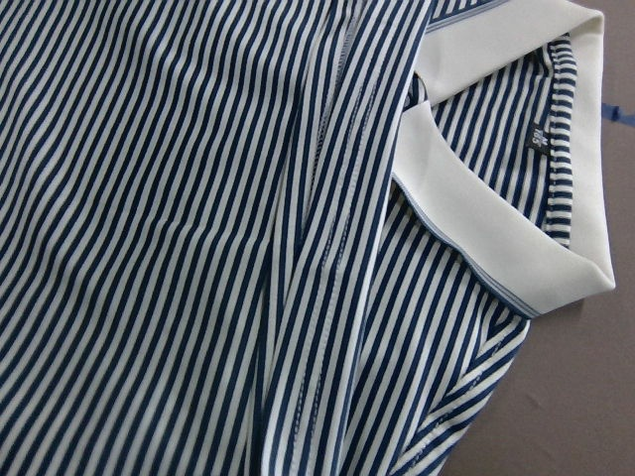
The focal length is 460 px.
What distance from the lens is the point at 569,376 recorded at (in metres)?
0.207

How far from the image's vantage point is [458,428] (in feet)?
0.648

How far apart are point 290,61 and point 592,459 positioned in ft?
0.775

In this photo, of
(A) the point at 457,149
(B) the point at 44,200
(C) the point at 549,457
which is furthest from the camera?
(A) the point at 457,149

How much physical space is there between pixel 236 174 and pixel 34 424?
137 millimetres

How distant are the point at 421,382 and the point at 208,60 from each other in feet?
0.644

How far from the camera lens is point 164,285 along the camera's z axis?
0.207 metres

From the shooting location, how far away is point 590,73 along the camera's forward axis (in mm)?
253

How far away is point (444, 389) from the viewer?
200 mm

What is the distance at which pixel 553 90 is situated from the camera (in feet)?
0.821

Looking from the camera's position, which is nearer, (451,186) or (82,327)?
(82,327)

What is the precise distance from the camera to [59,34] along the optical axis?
0.251 m

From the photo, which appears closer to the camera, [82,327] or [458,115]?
[82,327]

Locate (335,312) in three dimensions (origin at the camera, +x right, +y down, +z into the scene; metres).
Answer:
(0.007, 0.033, 0.199)

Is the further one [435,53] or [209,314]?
[435,53]

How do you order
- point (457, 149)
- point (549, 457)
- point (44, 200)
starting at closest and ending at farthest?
point (549, 457) < point (44, 200) < point (457, 149)

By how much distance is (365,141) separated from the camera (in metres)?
0.224

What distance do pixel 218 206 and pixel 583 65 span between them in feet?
0.705

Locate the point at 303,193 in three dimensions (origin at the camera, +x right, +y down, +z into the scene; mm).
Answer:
(-8, -21, 224)

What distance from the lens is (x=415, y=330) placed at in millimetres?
206

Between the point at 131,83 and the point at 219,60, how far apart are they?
0.158 ft

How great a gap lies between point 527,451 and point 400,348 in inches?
2.69

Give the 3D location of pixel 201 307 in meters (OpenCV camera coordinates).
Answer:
(-0.052, 0.032, 0.204)
